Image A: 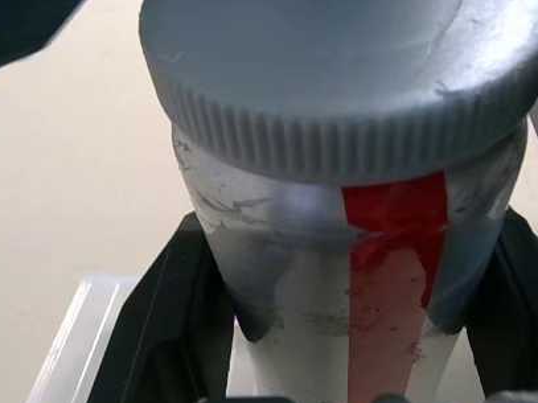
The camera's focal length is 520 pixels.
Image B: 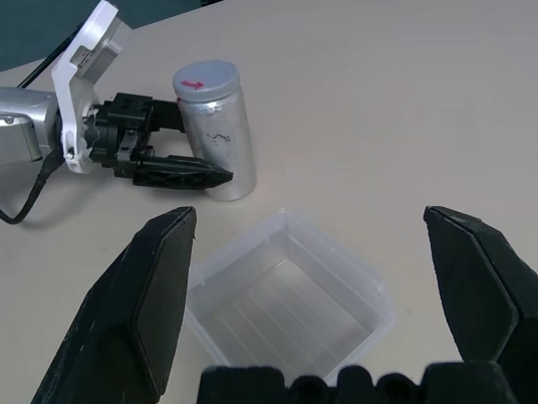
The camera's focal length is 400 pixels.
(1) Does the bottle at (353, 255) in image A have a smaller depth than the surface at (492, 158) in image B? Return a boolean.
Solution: true
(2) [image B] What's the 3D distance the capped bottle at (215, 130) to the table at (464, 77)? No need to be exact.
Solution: 35 centimeters
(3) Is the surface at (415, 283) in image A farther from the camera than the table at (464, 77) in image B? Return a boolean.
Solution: false
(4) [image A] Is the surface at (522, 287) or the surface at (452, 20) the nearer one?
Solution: the surface at (452, 20)
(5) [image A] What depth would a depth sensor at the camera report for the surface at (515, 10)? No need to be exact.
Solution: 6 centimeters
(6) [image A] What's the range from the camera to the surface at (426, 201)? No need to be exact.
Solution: 6 centimeters
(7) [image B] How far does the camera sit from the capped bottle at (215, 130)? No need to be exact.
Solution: 31 centimeters
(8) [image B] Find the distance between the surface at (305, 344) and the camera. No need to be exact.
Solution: 26 centimeters
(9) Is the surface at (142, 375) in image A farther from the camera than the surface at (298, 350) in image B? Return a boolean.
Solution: false
